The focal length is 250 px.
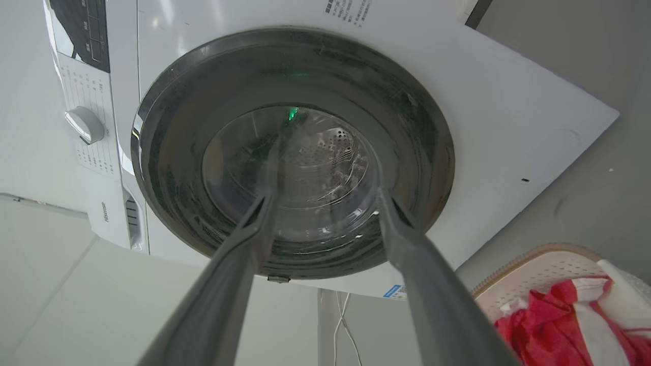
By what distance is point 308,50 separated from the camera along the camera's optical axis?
279mm

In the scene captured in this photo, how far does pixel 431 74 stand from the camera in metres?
0.33

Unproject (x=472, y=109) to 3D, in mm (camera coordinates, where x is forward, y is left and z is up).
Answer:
(367, -220, 106)

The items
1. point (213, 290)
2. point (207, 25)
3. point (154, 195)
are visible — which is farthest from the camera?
point (154, 195)

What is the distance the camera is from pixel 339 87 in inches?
12.05

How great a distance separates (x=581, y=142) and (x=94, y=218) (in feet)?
3.17

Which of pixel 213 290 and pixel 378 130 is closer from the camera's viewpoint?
pixel 213 290

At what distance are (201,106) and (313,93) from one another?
14.8 cm

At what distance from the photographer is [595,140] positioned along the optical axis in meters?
0.42

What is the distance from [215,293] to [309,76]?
0.904 ft

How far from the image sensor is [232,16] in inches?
11.38

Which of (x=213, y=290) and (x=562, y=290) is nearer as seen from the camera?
(x=213, y=290)

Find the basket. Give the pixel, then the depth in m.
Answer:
(539, 264), 0.362 m

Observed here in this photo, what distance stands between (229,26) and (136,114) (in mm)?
219

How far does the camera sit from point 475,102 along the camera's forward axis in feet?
1.18

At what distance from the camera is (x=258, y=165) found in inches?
18.16

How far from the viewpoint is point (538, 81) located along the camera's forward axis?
1.134ft

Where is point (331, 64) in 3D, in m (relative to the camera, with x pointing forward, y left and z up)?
(0.286, -0.009, 0.133)
